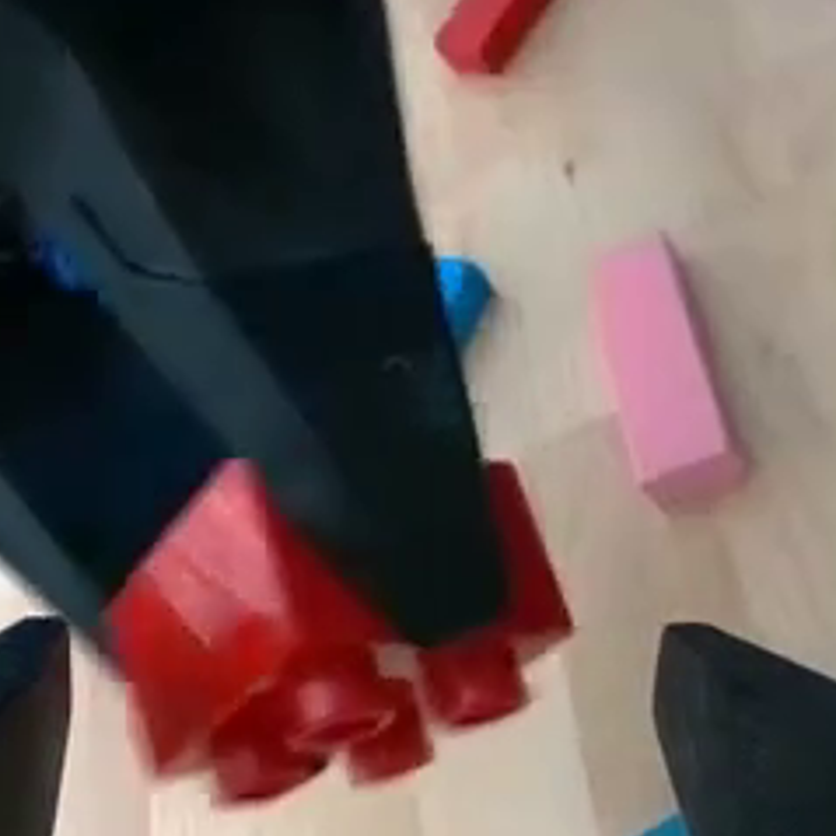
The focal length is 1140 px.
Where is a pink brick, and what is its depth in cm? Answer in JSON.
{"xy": [690, 466], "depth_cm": 27.6}
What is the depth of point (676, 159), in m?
0.33
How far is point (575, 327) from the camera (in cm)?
33.1
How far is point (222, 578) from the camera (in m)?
0.09
